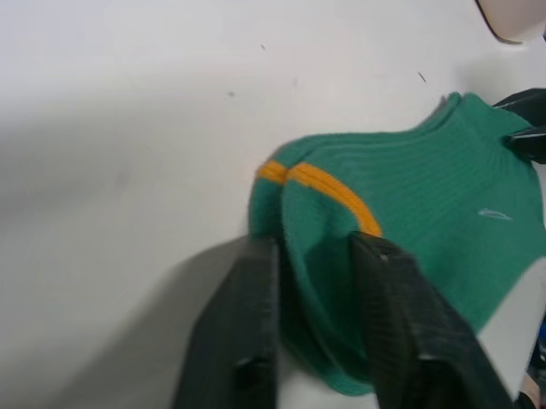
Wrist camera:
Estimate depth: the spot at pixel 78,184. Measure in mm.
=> around 85 mm
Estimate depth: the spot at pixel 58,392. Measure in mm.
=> around 72 mm
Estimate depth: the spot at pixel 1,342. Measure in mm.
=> around 70 mm
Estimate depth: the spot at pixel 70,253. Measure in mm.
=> around 80 mm
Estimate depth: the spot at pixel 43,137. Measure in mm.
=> around 83 mm
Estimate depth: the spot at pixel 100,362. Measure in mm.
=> around 77 mm
